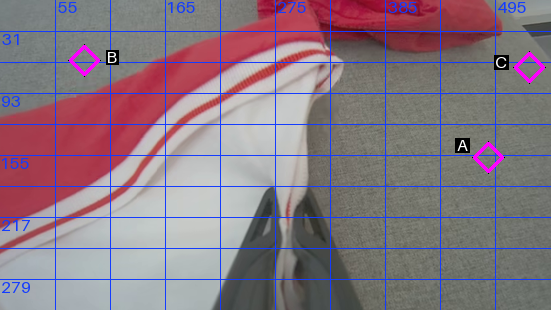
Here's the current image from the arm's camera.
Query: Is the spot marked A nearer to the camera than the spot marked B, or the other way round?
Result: The spot marked A.
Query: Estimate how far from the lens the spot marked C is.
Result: Around 0.201 meters.
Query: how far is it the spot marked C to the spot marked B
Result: Around 0.302 meters.
